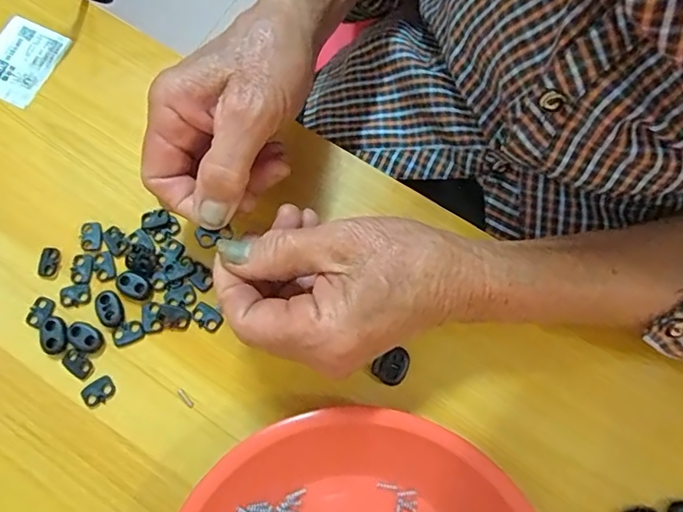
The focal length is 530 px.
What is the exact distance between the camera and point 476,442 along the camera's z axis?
28.8 cm

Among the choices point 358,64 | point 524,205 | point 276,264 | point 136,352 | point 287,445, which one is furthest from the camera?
point 358,64

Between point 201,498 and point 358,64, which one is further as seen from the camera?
point 358,64

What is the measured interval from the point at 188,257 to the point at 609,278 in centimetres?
22.8

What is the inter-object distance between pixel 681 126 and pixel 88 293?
32.7cm

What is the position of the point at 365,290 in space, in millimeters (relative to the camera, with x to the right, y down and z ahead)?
(10, 15, 231)

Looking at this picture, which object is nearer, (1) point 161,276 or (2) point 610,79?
(2) point 610,79

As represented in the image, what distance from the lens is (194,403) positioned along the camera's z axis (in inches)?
11.70

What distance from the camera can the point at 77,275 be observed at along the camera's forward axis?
1.025 feet

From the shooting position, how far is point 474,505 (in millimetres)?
276

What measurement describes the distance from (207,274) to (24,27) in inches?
8.77

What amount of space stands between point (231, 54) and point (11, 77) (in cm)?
19.9

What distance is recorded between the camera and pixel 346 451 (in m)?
0.28

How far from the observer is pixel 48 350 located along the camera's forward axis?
29.9cm

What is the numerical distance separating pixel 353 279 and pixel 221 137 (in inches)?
3.57

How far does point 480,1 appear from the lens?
298 mm

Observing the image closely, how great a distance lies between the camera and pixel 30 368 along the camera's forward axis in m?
0.30

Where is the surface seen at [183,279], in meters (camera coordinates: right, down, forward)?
(-0.095, 0.014, 0.313)

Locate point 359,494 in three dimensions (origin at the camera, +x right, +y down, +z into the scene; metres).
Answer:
(0.009, 0.127, 0.285)

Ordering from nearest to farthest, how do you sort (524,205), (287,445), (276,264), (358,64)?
1. (276,264)
2. (287,445)
3. (524,205)
4. (358,64)

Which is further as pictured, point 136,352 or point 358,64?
point 358,64

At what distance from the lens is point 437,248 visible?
0.24 m

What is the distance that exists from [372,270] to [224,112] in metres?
0.10
